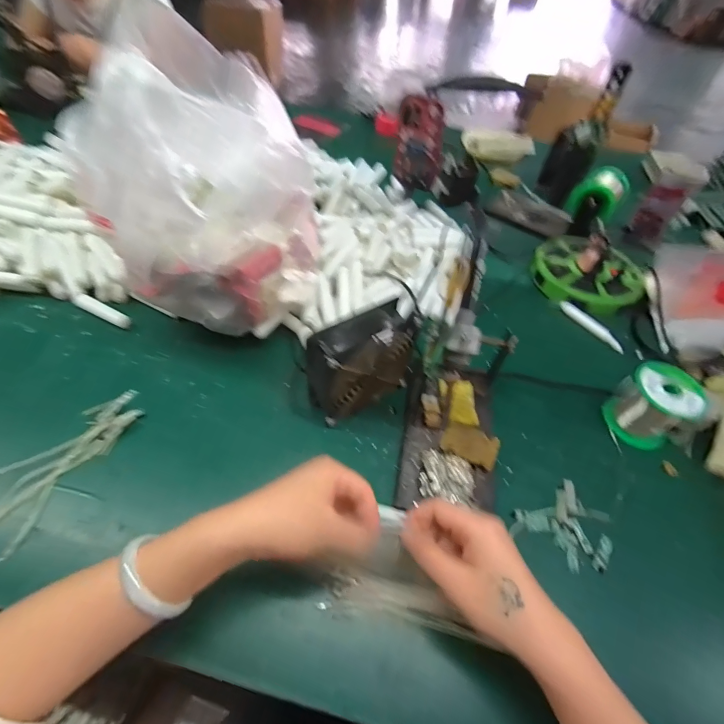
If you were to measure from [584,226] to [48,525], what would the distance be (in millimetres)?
824

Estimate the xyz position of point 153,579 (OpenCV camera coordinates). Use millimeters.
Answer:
(-141, 146, 249)

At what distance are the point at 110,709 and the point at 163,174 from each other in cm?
97.1

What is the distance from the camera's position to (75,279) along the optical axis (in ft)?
1.693

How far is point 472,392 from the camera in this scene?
0.453 metres

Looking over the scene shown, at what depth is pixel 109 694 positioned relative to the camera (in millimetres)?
713

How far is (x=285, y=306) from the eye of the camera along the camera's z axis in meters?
0.478

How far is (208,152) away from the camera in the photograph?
1.070 feet

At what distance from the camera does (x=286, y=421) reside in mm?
429

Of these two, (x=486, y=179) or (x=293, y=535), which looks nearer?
(x=293, y=535)

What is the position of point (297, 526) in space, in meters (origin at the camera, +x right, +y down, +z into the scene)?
(-0.046, 0.116, 0.261)

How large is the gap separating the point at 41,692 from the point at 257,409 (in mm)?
269

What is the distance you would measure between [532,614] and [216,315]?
422 mm

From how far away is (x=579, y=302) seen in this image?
0.580 meters

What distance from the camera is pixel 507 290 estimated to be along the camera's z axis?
0.630 m

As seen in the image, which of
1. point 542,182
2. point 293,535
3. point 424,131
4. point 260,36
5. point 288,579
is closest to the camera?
point 293,535

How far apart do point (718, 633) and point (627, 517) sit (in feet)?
0.427

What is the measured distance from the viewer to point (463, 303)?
32.9 centimetres

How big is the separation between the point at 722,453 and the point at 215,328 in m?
0.603

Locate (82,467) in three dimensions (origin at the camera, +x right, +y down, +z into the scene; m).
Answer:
(-0.285, 0.107, 0.376)

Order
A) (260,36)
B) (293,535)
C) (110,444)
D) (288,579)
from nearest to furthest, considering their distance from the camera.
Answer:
(293,535), (288,579), (110,444), (260,36)

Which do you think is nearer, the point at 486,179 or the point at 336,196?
the point at 336,196

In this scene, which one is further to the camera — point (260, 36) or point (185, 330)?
point (260, 36)
